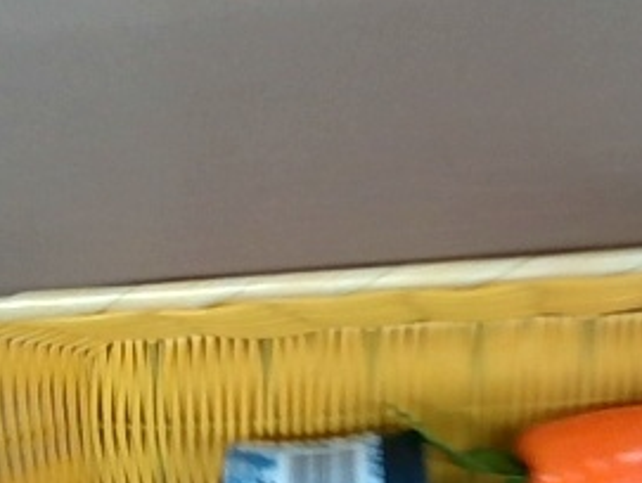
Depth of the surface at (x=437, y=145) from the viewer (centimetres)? 35.1 centimetres from the camera.
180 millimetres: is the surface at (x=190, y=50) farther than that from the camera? Yes.
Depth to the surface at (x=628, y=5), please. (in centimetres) About 33.5 centimetres.
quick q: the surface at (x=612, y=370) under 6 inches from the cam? No.
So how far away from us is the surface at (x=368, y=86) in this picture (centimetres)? About 34.9 centimetres from the camera.
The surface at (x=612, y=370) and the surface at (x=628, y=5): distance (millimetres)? Estimated: 139 millimetres.
